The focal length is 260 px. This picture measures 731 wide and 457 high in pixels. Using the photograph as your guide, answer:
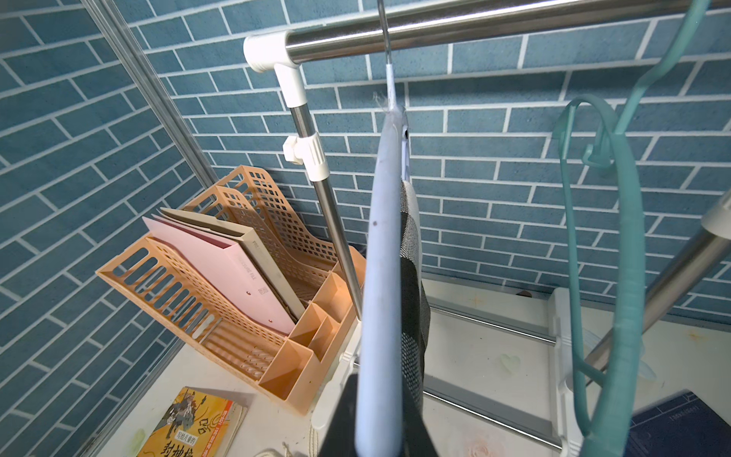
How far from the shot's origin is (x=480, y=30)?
0.17m

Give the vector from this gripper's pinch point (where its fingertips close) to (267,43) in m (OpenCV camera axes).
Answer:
(-0.095, -0.217, 0.142)

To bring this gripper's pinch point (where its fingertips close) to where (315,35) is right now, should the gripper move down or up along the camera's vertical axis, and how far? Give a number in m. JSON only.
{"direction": "up", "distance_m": 0.212}

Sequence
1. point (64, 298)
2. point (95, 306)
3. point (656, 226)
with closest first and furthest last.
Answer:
point (656, 226)
point (64, 298)
point (95, 306)

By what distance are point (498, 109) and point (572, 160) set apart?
139 millimetres

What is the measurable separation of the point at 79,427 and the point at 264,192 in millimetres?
578

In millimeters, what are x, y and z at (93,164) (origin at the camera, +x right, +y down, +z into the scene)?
(-536, -131, 497)

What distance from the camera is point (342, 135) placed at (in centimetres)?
50.4

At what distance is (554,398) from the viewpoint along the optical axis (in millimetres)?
436

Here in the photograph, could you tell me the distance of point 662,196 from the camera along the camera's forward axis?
38.9 cm

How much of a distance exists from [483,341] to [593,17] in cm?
50.4

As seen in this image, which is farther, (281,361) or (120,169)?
(120,169)

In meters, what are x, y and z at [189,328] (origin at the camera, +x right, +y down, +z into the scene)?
(-0.434, 0.206, 0.617)

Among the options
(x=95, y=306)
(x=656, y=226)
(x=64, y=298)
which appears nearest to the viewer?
(x=656, y=226)

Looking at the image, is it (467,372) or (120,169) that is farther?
(120,169)

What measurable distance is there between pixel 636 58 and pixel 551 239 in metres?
0.28

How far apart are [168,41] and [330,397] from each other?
694 millimetres

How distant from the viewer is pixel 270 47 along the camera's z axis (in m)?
0.24

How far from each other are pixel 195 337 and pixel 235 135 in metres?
0.46

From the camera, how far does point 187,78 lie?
1.758ft

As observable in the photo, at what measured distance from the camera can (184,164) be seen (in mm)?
653

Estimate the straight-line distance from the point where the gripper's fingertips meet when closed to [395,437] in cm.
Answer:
4.1

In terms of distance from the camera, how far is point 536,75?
0.35 m

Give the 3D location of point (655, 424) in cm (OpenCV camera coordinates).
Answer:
(44.5, 27.1, 39.8)

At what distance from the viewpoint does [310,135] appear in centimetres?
29.3

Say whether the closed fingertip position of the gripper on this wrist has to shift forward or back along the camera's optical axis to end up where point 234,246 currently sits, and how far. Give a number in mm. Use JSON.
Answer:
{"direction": "forward", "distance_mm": 262}

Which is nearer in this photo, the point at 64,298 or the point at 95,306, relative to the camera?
the point at 64,298
